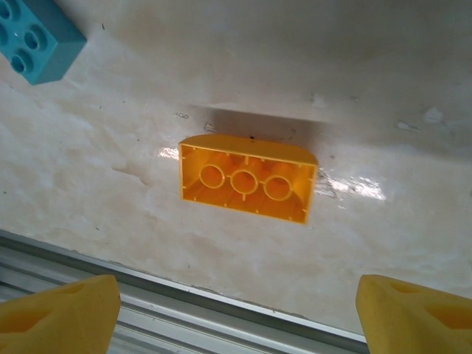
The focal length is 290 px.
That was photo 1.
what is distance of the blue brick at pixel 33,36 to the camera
13.5 centimeters

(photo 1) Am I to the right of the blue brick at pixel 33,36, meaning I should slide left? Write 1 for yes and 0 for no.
1

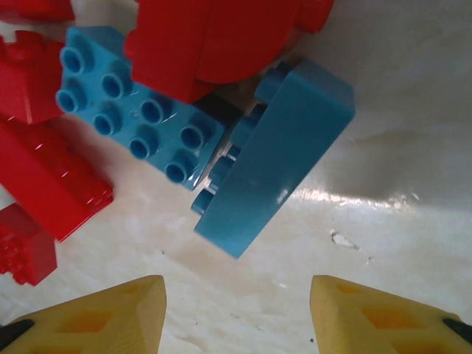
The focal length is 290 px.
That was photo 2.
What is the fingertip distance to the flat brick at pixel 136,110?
7.1 centimeters

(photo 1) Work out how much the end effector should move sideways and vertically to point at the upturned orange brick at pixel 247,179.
0.5 centimeters to the right, 1.2 centimeters up

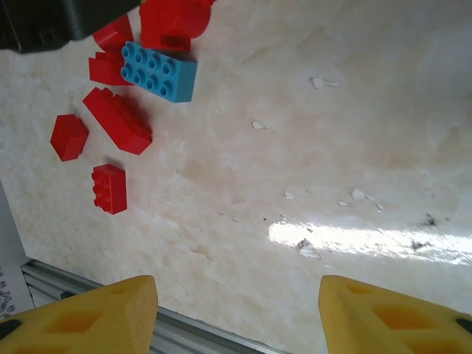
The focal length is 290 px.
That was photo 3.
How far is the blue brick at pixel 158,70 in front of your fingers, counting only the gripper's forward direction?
16.8 centimeters

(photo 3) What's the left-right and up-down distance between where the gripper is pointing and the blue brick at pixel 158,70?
5.9 centimeters to the left, 5.2 centimeters up

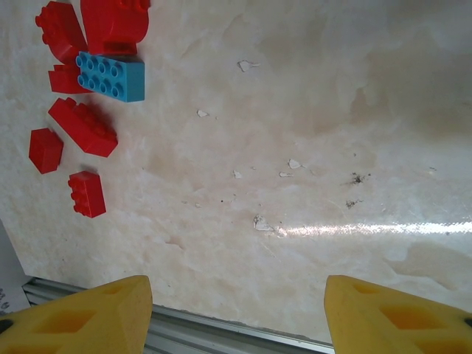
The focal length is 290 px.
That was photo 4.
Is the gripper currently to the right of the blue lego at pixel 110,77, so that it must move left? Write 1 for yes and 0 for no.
1

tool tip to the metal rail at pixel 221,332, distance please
24.7 centimeters

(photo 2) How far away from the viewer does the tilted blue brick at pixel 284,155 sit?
7.9 centimeters

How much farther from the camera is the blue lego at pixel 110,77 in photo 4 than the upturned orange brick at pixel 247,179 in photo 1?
10.0 centimeters

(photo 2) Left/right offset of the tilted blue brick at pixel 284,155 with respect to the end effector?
1.2 centimeters to the right

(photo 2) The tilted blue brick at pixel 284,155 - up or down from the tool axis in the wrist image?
up

